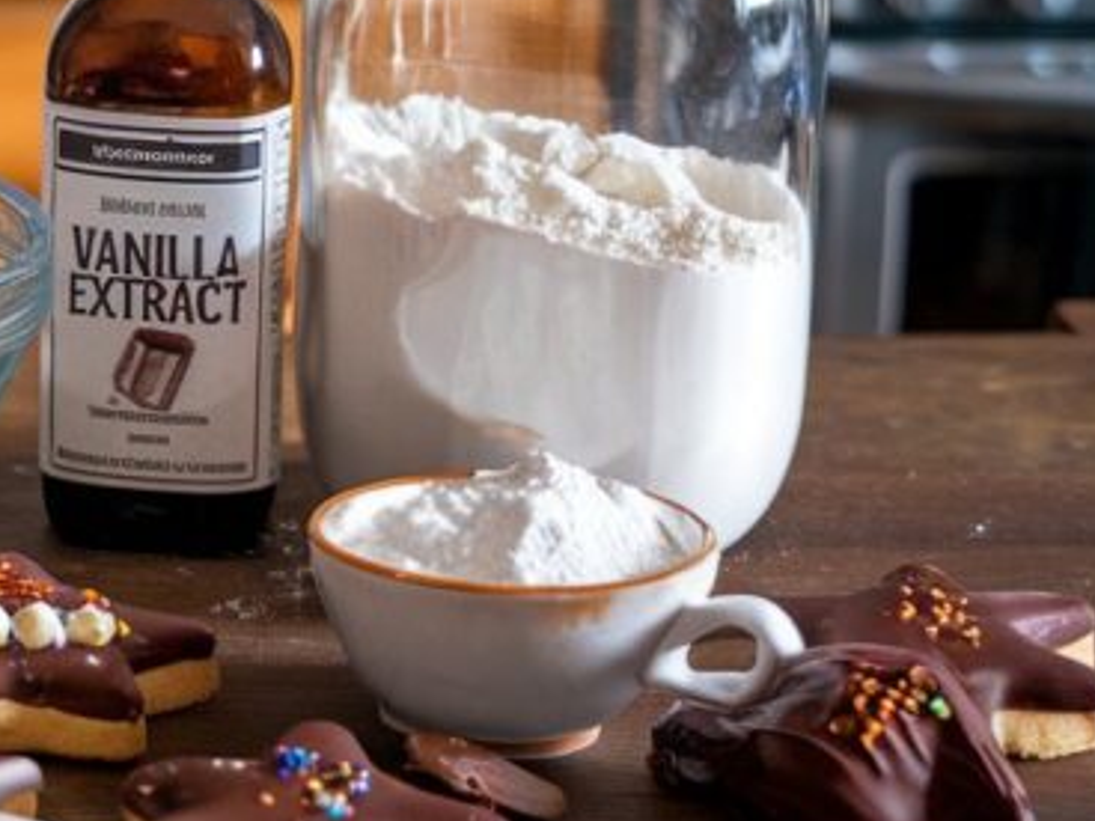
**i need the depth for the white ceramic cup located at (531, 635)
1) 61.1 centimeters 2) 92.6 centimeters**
2)

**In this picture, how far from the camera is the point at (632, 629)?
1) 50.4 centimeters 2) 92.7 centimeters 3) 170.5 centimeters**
2)

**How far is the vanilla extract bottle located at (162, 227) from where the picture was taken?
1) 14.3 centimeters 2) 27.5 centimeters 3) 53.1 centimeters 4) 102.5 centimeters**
4)

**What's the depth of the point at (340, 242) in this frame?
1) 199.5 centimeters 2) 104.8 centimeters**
2)

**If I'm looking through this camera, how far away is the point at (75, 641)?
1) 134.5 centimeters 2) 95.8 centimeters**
2)

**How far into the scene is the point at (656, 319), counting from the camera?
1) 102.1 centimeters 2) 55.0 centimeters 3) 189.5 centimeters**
1)

